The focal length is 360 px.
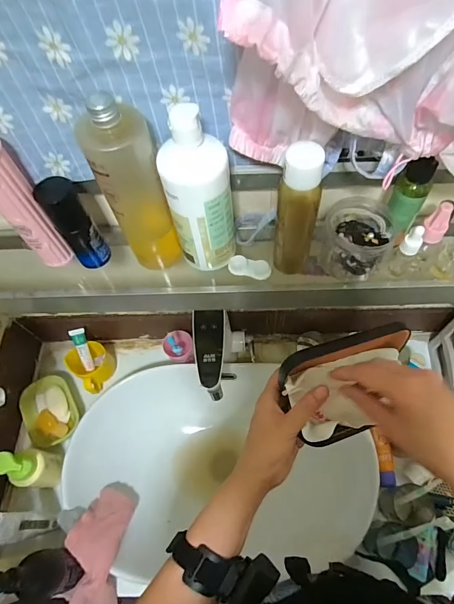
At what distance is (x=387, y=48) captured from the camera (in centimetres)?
23.9

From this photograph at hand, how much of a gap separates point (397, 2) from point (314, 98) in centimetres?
6.6

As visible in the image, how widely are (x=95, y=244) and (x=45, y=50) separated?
0.189 m

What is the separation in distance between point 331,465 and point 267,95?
0.618 m

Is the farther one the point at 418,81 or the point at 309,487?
the point at 309,487

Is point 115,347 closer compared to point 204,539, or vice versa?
point 204,539

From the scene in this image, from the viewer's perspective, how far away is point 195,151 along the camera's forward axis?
342mm

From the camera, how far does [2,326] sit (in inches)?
28.85

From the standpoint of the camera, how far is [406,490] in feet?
2.046

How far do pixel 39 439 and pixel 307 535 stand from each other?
555 mm

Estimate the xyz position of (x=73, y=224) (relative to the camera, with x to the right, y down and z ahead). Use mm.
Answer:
(-174, -85, 433)

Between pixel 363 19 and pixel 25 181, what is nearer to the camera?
pixel 363 19

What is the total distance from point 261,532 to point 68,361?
51.8 centimetres

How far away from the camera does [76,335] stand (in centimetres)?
76.5

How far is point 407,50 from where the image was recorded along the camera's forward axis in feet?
0.777

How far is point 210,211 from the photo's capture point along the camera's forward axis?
15.00 inches

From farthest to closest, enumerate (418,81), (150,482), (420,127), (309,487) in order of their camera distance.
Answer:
(150,482) → (309,487) → (420,127) → (418,81)

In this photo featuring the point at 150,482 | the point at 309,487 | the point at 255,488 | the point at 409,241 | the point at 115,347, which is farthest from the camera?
the point at 115,347

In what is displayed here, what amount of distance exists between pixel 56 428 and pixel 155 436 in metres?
0.198

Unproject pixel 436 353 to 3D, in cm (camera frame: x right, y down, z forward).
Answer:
(47.2, 11.8, 76.5)

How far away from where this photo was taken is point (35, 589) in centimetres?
57.7

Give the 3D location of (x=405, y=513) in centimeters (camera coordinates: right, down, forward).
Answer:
(34.4, 41.0, 63.0)

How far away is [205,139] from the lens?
1.162 ft
